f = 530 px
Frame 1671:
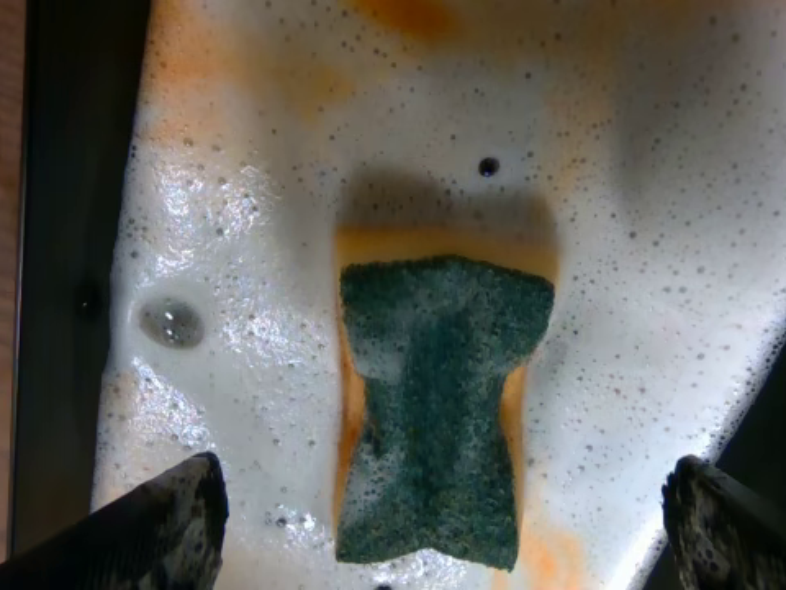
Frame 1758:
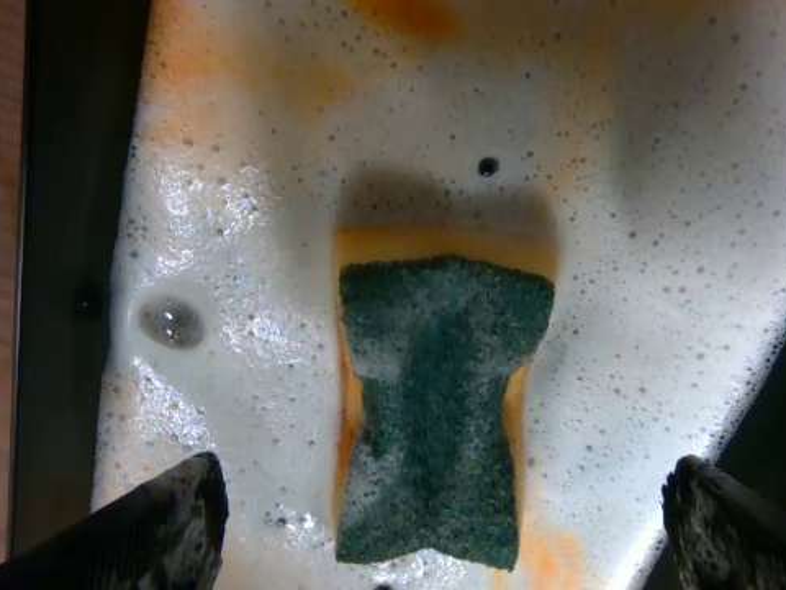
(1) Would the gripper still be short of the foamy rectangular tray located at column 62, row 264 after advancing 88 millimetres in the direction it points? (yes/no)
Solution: no
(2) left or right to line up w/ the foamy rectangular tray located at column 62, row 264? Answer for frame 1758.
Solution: left
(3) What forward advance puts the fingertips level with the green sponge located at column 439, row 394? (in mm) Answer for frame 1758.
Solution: 37 millimetres
